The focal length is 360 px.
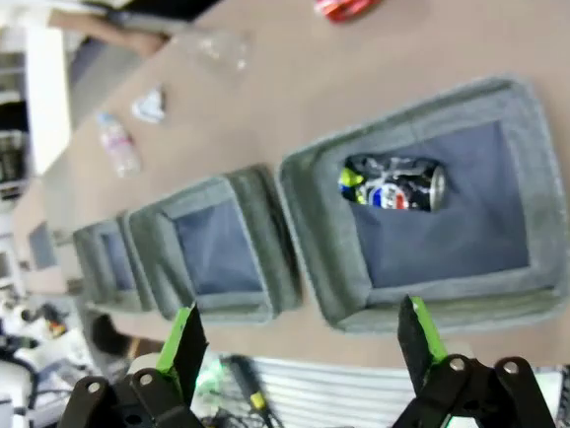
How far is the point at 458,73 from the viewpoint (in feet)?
1.121

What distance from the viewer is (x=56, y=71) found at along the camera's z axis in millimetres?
1295

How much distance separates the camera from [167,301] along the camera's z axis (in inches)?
25.42

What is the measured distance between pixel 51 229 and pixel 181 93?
53.95 inches

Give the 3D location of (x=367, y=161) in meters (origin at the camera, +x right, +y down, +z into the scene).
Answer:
(0.092, -0.059, 0.395)

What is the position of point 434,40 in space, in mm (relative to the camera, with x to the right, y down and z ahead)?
(166, -192, 347)

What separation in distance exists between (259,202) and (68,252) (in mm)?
1466

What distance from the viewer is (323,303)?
417 mm

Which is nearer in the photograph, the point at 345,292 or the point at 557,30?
the point at 557,30

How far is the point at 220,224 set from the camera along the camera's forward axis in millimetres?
596

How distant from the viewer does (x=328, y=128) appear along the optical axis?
0.451 metres

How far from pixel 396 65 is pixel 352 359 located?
0.404m

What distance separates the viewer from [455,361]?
93 mm

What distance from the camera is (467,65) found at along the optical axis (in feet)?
1.093

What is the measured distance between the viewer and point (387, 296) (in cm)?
43.5

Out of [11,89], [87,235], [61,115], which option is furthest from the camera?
[11,89]

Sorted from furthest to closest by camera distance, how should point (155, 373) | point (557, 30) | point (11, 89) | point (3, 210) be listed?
point (3, 210) > point (11, 89) > point (557, 30) > point (155, 373)

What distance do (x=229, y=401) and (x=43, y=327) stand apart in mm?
1861

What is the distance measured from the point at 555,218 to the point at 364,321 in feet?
0.795

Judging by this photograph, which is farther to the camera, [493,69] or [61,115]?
[61,115]

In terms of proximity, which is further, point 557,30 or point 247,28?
point 247,28

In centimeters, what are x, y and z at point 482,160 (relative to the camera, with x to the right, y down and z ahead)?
(20.9, -5.7, 34.2)

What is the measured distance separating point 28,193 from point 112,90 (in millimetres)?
1026
